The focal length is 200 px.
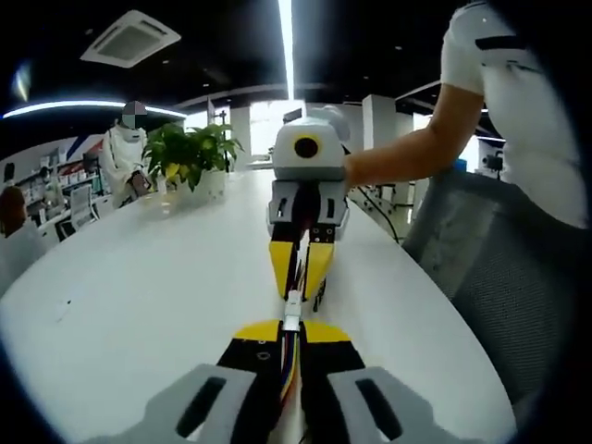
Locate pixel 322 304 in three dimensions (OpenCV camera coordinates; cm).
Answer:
(3.3, 8.5, 21.1)

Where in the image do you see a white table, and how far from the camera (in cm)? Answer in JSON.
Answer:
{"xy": [140, 277], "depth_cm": 24.4}

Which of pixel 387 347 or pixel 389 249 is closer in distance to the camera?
pixel 387 347

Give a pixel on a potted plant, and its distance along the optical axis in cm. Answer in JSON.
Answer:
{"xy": [194, 153], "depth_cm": 55.3}

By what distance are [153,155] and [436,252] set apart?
83.4 cm

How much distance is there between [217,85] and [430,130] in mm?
5232

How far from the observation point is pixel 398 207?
11.249 feet

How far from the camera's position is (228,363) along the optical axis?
0.204 ft

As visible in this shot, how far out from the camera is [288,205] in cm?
19.4

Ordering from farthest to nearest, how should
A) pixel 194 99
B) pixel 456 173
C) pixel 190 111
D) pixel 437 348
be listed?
pixel 190 111
pixel 194 99
pixel 456 173
pixel 437 348

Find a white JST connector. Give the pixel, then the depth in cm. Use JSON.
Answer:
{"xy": [292, 310], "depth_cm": 12.8}

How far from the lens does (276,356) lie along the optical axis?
0.237 ft

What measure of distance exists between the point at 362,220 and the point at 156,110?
19.475 feet

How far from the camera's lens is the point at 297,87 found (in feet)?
13.254

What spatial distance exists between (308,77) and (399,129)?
2.766 metres

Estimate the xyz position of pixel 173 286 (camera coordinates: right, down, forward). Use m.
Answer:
(-0.172, 0.080, 0.234)

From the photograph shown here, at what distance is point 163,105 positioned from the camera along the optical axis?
365.1 cm

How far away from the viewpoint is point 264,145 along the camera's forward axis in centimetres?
499.2

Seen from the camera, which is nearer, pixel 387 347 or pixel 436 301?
pixel 387 347

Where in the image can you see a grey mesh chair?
(490,277)

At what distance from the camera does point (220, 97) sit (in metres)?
4.257
